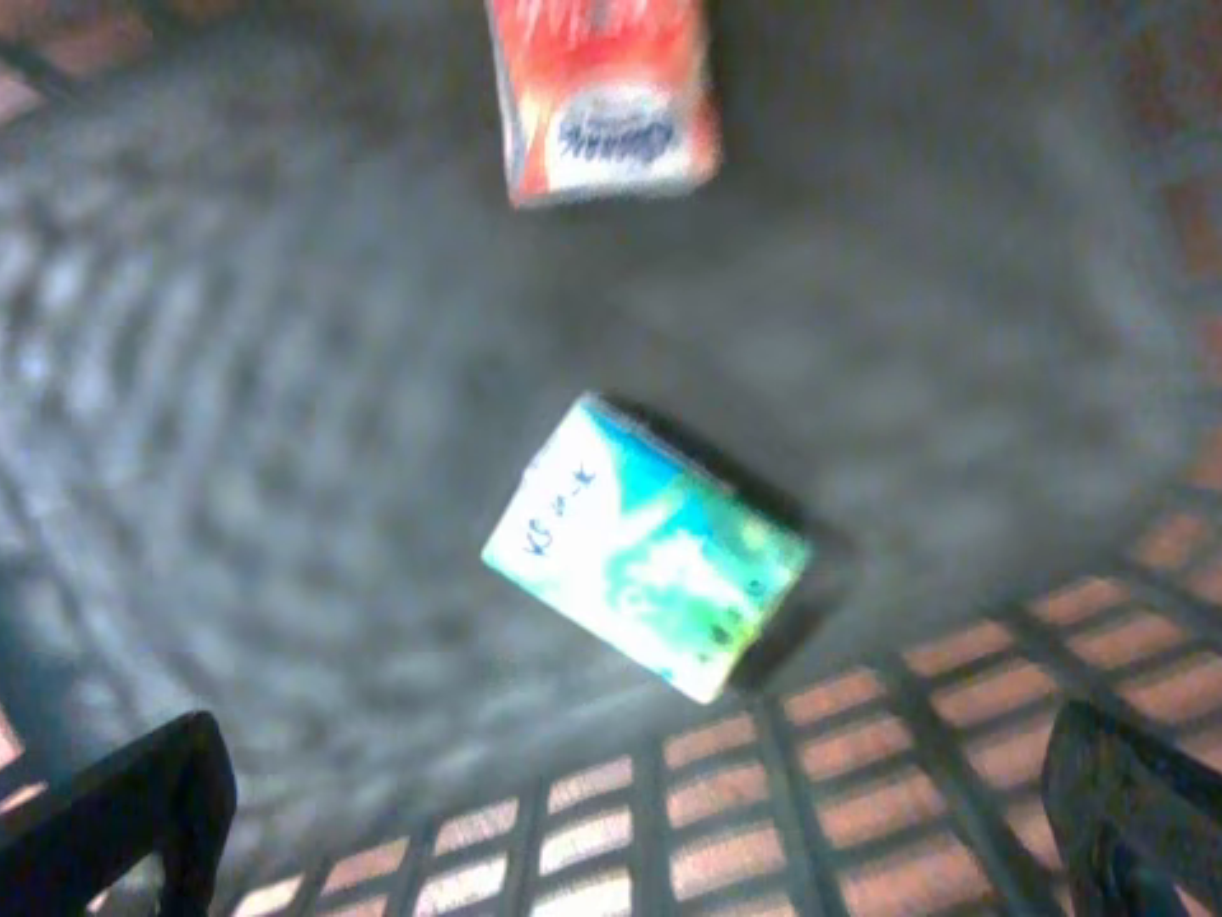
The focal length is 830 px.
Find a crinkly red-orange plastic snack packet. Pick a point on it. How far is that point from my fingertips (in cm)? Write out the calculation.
Where the fingertips would meet: at (636, 753), depth ~ 9.5 cm
Crinkly red-orange plastic snack packet: at (599, 59), depth ~ 19.1 cm
Ahead = object depth - fingertip depth = 19.1 - 9.5 = 9.6 cm
Right of the fingertips ~ -0.9 cm
Down from the fingertips ~ -12.6 cm
Straight-line distance = sqrt(ahead**2 + right**2 + down**2) = sqrt(9.6**2 + (-0.9)**2 + (-12.6)**2) = 15.9 cm
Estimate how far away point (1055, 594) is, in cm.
22.4
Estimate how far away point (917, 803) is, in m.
0.177
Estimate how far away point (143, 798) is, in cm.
7.8
